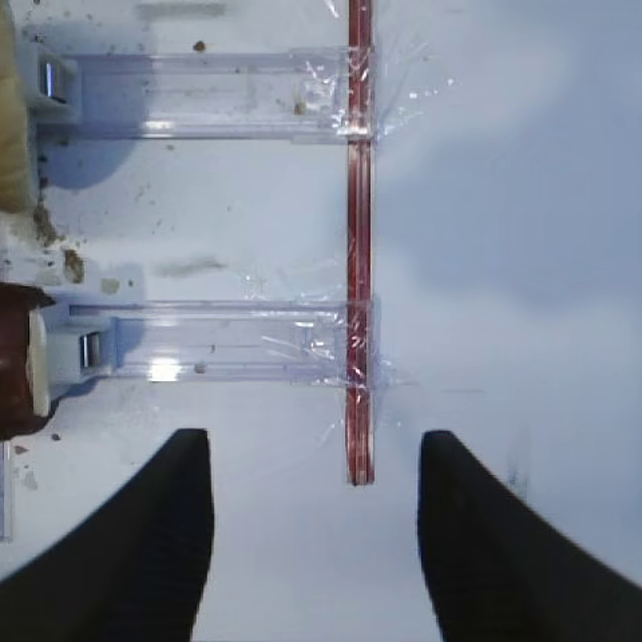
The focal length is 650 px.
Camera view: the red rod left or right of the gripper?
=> Right
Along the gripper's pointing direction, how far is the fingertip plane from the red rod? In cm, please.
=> 15.7cm
